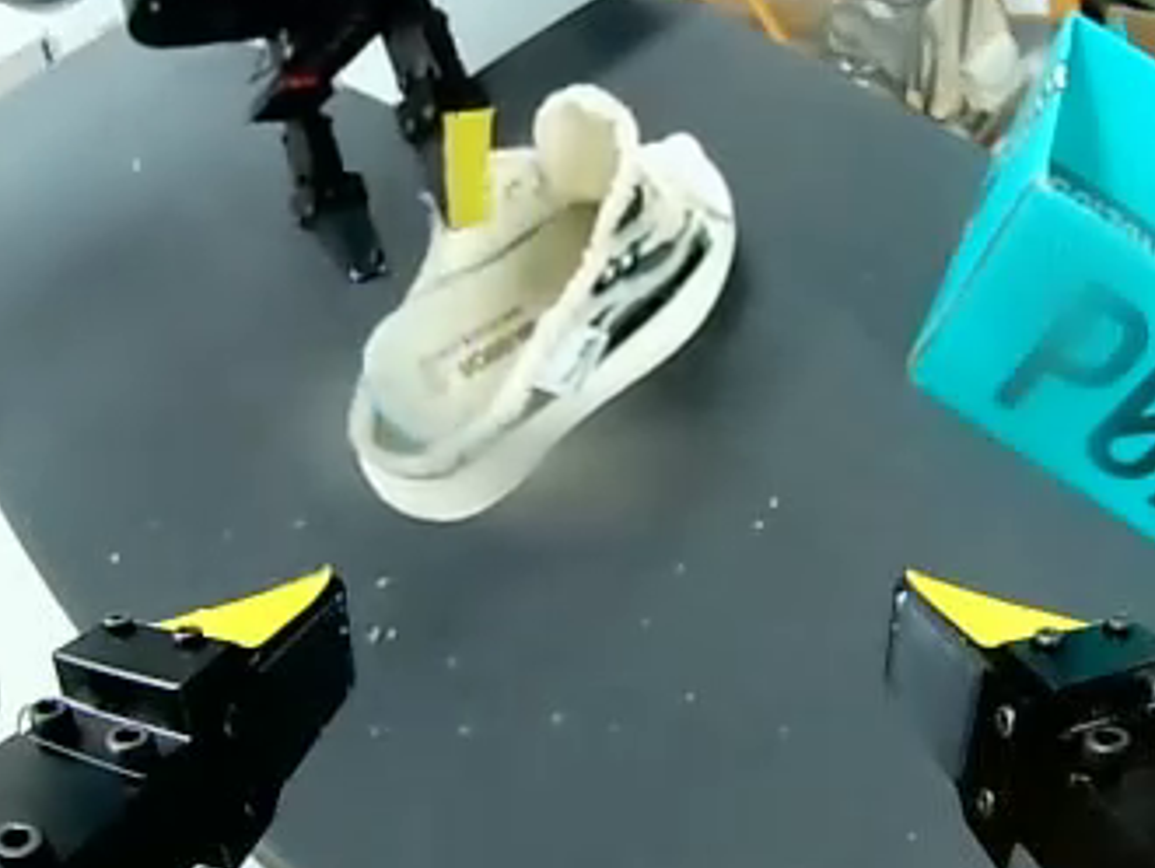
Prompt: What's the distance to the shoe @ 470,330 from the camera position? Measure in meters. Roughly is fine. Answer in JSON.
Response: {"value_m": 0.35}

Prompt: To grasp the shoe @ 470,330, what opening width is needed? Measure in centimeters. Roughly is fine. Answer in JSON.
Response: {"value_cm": 12}

